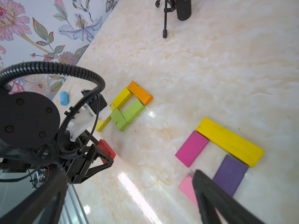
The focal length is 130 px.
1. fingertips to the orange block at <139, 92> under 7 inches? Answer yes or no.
no
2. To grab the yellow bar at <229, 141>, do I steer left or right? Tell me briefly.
Relative to the end effector, the yellow bar at <229, 141> falls on the right.
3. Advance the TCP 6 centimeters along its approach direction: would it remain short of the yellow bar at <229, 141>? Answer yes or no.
yes
